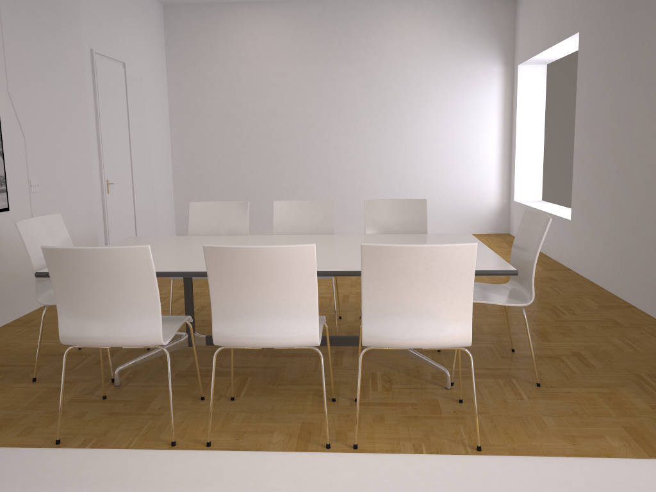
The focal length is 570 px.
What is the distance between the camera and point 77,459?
2.79 ft

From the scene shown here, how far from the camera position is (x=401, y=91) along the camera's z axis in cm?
846

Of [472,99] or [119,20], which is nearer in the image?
[119,20]

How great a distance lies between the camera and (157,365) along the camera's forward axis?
354 cm

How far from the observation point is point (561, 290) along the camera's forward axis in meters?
5.20

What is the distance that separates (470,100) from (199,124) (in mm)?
4105

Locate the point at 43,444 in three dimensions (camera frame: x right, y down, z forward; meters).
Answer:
(-1.30, 0.96, 2.59)

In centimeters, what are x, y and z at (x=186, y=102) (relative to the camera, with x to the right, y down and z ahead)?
(-216, -201, 868)

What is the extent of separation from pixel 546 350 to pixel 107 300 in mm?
2692

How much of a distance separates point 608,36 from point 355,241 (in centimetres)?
328

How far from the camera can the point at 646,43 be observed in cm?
442

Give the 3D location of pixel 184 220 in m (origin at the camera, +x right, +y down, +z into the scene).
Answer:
(-2.26, -0.21, 8.95)

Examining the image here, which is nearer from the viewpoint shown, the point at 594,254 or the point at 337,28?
the point at 594,254

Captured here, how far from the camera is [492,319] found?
14.3 feet

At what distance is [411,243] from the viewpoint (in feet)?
11.7

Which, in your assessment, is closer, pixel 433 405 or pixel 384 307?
pixel 384 307

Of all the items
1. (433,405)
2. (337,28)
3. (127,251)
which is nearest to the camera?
(127,251)

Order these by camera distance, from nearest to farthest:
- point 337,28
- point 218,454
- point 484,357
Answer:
point 218,454
point 484,357
point 337,28

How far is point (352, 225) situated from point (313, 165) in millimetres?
1097

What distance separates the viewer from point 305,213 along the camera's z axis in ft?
14.4

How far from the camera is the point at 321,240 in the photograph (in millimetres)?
3727

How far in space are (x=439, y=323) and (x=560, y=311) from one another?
255cm

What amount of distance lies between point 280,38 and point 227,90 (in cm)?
112
